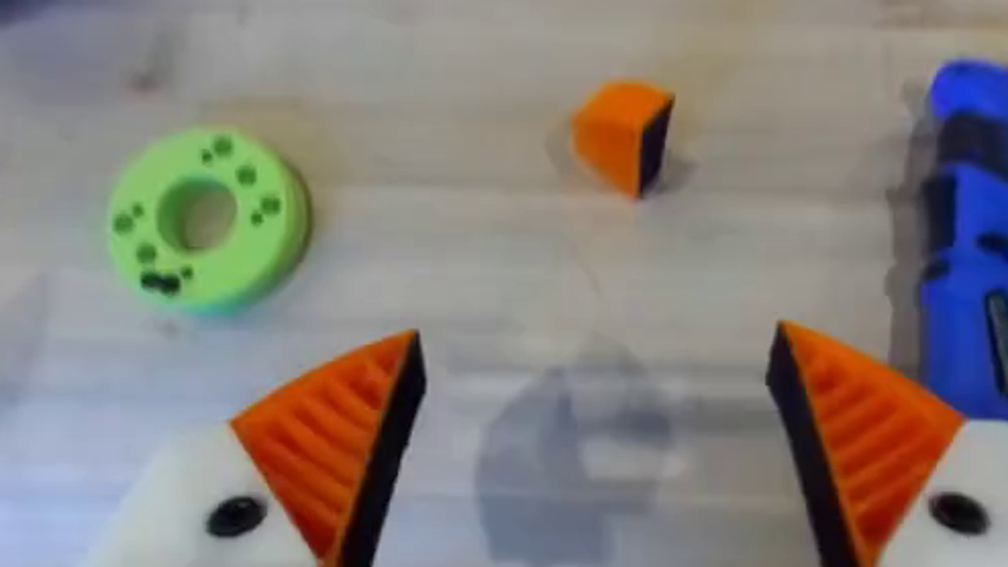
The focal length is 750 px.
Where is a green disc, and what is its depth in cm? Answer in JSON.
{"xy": [207, 160], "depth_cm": 35.0}
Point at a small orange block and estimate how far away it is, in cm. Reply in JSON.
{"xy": [621, 123], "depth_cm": 28.0}
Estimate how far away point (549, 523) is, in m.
0.335
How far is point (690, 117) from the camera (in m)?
0.364
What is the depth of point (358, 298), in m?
0.355
